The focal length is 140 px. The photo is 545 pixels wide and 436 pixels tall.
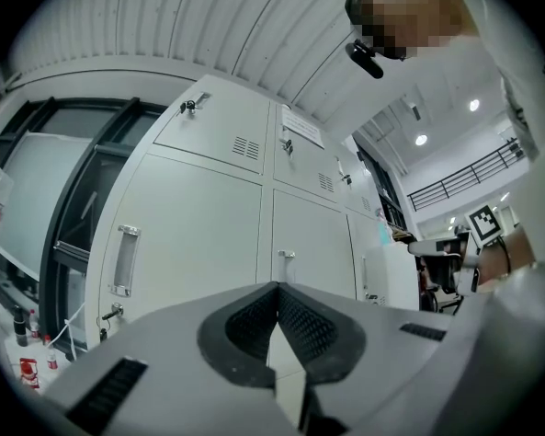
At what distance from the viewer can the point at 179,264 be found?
19.4cm

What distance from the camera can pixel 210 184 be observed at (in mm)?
263

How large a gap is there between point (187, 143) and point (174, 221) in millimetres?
183

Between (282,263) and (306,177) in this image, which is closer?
(282,263)

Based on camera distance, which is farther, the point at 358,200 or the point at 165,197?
the point at 358,200

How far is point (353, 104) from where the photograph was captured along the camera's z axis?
3.747 feet

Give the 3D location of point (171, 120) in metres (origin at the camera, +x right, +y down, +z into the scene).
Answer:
(-0.250, -0.237, 0.256)

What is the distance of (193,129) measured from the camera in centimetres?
27.9

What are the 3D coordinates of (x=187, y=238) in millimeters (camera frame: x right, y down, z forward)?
(-144, 35, 212)

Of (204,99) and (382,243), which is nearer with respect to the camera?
(204,99)

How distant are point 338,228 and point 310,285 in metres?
0.21

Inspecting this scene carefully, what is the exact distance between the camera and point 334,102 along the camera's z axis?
1268 mm

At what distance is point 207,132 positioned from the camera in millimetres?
296

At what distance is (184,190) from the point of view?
0.764 feet

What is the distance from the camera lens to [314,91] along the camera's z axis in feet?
3.89

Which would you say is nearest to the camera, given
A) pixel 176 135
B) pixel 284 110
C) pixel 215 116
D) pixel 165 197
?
pixel 165 197

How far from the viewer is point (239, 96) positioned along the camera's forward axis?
0.41 metres

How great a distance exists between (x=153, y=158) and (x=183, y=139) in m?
0.08

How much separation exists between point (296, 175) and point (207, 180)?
0.814ft

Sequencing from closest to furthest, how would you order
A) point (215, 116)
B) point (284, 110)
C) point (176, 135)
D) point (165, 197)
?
point (165, 197)
point (176, 135)
point (215, 116)
point (284, 110)

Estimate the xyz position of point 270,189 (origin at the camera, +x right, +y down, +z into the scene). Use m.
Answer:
(-0.004, -0.068, 0.330)

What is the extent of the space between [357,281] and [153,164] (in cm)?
61.9

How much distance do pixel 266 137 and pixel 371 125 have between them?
5.07 metres
